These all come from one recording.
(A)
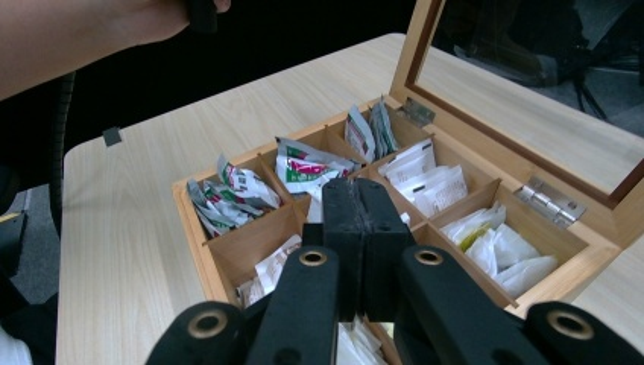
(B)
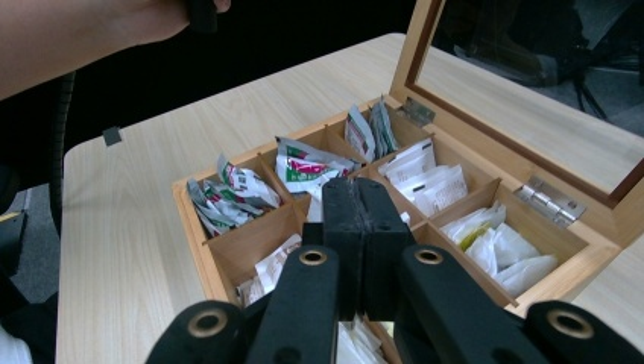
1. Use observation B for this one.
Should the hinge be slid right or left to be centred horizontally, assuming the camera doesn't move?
left
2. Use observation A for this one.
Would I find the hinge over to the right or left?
right
